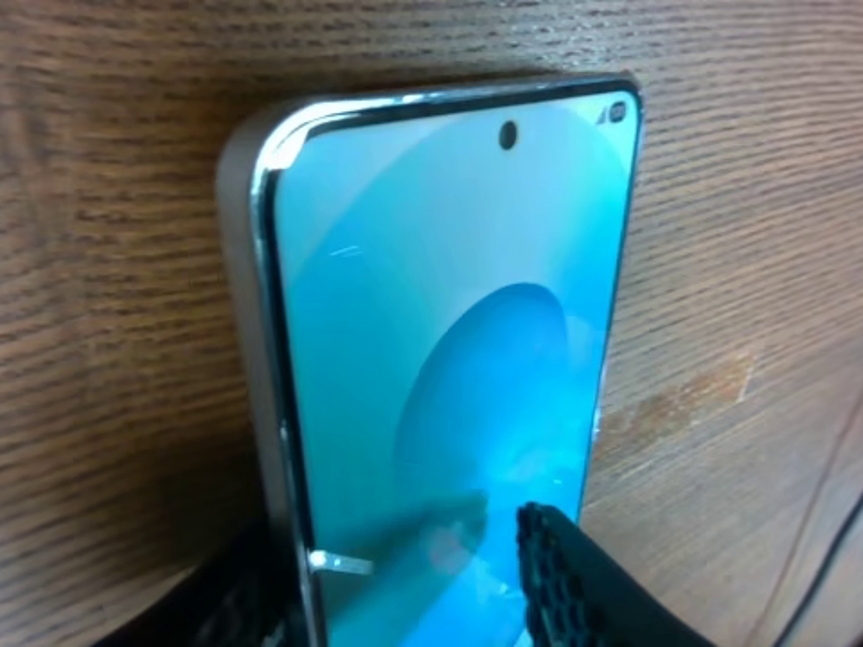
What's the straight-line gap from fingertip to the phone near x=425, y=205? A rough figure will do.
6 centimeters away.
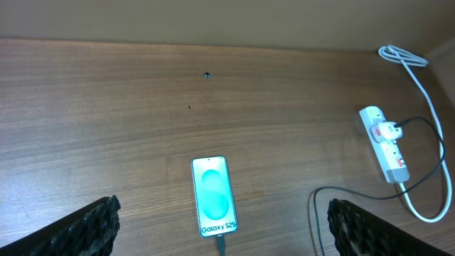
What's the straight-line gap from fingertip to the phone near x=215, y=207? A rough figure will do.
36 centimeters away.
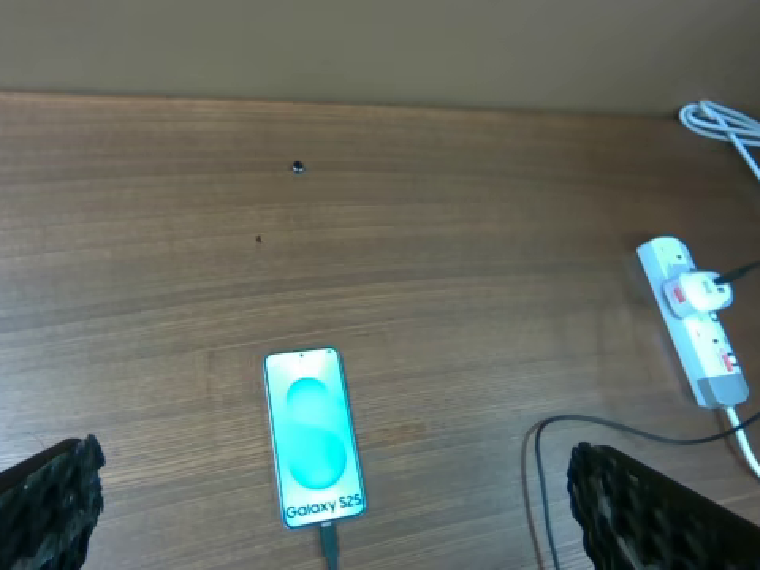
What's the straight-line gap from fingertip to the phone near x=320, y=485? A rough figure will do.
36 centimeters away.
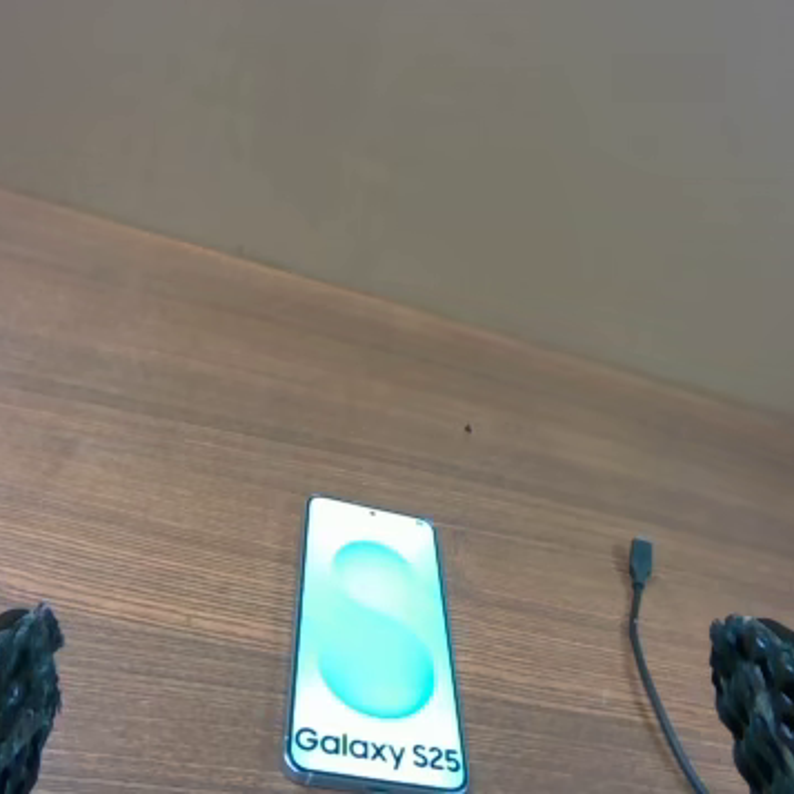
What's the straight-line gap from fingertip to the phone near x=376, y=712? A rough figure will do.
20 centimeters away.
